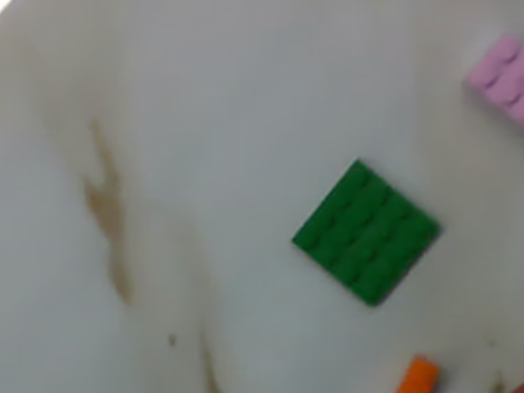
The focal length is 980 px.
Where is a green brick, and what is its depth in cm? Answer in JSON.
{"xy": [367, 232], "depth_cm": 29.3}
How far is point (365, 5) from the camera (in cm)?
28.7
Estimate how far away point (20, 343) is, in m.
0.319
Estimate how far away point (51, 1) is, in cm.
30.1
